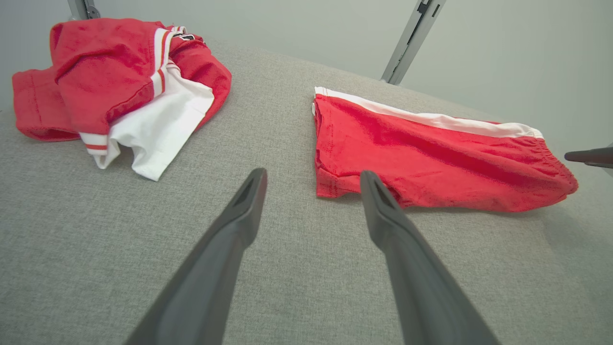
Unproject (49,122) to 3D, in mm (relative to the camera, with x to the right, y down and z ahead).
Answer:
(-222, -38, 191)

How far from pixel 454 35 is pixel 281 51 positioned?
0.561 metres

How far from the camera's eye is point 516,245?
0.243m

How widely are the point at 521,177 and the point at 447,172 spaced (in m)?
0.093

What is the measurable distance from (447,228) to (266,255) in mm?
182

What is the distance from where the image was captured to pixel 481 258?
0.223 m

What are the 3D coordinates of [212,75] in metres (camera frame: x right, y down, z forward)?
(-0.104, -0.102, 0.262)

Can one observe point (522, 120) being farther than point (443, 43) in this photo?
Yes

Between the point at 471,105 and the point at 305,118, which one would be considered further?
the point at 471,105

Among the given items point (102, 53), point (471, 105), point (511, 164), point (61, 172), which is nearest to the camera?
point (61, 172)

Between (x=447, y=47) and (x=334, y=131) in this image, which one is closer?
(x=334, y=131)

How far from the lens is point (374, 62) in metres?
0.800

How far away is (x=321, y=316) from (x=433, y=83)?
90.4 centimetres

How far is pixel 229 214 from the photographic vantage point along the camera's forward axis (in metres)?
0.078

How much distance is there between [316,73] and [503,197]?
32.1cm

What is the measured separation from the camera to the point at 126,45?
219 mm

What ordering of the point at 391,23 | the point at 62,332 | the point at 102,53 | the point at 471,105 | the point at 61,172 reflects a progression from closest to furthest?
the point at 62,332, the point at 61,172, the point at 102,53, the point at 391,23, the point at 471,105

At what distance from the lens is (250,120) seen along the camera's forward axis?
0.880 feet

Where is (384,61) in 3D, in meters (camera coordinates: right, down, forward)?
(0.272, -0.359, 0.796)

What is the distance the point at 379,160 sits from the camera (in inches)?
9.90

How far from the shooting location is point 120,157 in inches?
7.81

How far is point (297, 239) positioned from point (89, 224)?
0.505ft

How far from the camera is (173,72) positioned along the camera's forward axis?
24.6 cm
